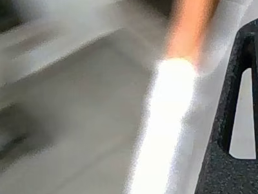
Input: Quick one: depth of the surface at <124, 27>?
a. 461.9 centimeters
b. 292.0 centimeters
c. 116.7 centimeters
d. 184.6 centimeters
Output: d.
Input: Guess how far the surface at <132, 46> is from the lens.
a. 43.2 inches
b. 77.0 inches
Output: b.
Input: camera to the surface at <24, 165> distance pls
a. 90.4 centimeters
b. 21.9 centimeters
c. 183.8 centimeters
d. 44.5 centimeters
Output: c.
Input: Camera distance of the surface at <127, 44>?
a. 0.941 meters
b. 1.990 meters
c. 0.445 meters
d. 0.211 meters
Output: b.
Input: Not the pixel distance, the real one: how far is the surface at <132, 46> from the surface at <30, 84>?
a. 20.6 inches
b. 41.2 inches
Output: a.
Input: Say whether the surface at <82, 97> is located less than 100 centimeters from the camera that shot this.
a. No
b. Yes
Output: a.
